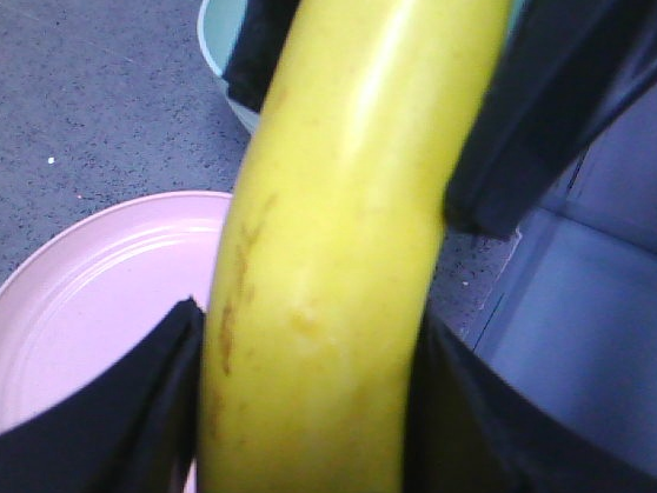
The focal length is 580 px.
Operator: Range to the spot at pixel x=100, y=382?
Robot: 8.2 cm.
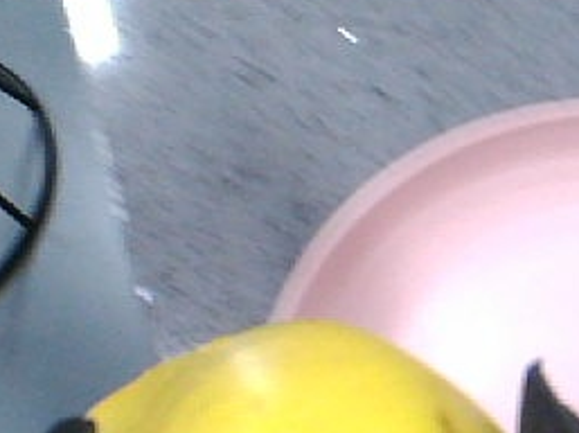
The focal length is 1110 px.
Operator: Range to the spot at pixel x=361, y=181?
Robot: 36.6 cm.
